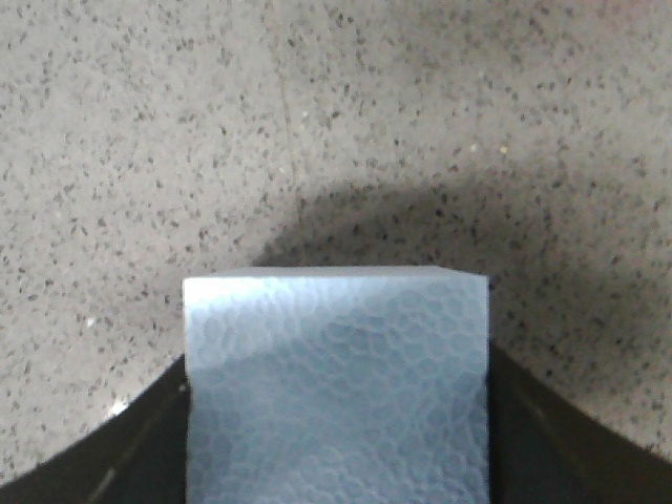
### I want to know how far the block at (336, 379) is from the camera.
The block at (336, 379) sits about 100 millimeters away.

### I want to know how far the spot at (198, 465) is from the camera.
The spot at (198, 465) sits about 98 millimeters away.

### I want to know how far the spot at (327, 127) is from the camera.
The spot at (327, 127) sits about 163 millimeters away.

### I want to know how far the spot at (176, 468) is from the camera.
The spot at (176, 468) sits about 91 millimeters away.

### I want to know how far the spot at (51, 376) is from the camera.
The spot at (51, 376) sits about 167 millimeters away.

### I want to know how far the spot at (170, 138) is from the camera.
The spot at (170, 138) sits about 165 millimeters away.

